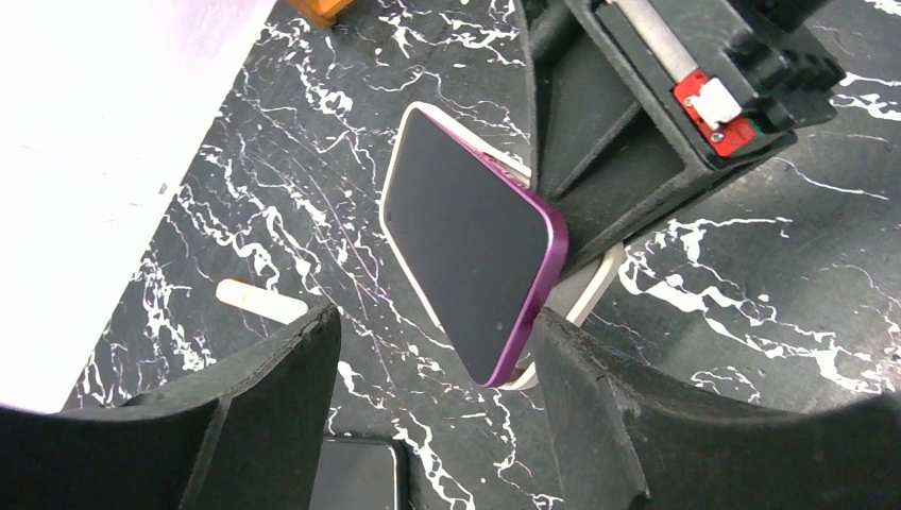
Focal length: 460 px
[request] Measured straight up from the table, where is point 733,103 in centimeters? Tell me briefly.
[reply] It's 19.1 cm up.
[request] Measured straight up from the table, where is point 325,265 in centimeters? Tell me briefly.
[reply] Its height is 0.0 cm.
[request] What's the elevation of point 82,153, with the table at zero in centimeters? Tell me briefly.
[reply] It's 9.1 cm up.
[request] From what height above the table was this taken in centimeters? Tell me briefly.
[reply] The camera is at 29.2 cm.
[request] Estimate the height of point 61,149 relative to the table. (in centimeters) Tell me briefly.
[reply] Its height is 10.9 cm.
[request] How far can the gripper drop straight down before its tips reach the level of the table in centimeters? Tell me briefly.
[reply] The drop is 16.3 cm.
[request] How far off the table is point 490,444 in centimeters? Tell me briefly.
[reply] Its height is 0.0 cm.
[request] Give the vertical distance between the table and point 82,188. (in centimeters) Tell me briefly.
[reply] It's 7.7 cm up.
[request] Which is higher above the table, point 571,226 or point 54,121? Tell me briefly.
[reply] Point 571,226 is higher.
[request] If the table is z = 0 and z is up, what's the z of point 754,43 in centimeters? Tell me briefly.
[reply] Its height is 19.4 cm.
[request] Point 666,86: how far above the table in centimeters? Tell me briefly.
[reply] Its height is 18.5 cm.
